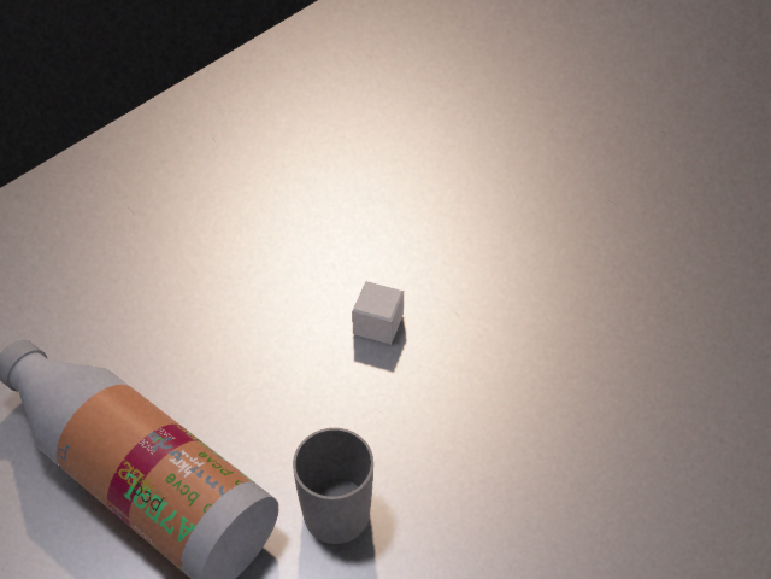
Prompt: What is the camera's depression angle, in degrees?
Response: 51 degrees

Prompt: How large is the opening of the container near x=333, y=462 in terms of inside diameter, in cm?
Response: 4.2cm

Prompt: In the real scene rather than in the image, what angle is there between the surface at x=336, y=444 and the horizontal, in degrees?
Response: 89 degrees

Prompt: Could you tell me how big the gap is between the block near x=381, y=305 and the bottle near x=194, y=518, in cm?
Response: 13.6cm

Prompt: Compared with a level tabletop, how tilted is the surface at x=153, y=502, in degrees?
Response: 38 degrees

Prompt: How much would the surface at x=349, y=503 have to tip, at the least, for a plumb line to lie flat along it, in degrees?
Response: 1 degree

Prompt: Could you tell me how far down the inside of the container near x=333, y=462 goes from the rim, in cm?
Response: 5.3cm

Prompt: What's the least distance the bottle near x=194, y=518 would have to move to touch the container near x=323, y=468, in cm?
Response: 1.2cm

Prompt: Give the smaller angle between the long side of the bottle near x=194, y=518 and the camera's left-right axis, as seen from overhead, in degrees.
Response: 39 degrees

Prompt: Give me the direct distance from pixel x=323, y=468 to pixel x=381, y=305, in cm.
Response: 12.3cm

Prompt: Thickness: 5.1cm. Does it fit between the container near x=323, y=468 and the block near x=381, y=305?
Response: Yes

